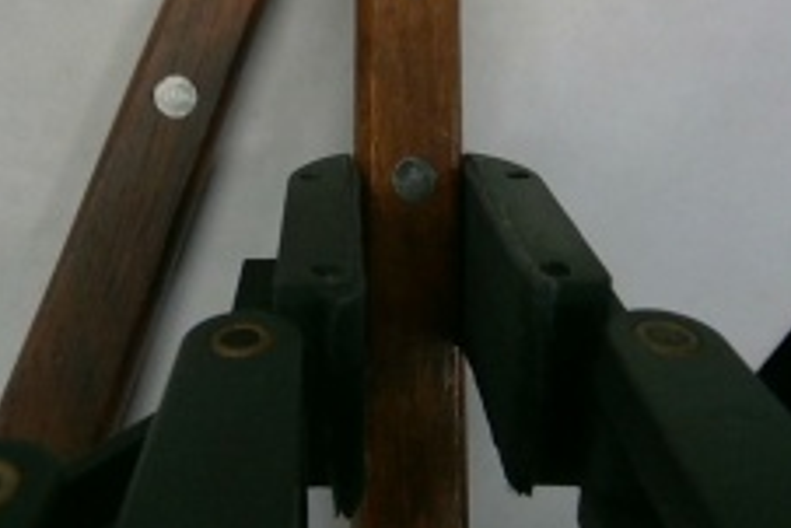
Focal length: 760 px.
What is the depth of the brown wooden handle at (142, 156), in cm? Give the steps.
Real size ≈ 1.4 cm
Opposite edges: (107, 143), (202, 180)
Apparent size = √((202 − 107)² + (180 − 143)²) = 102 px
Distance from the camera = focal length × real size / apparent size = 760 × 1.4 / 102 = 10.4 cm
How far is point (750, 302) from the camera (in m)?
0.127
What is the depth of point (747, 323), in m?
0.127
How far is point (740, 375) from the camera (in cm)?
6.2
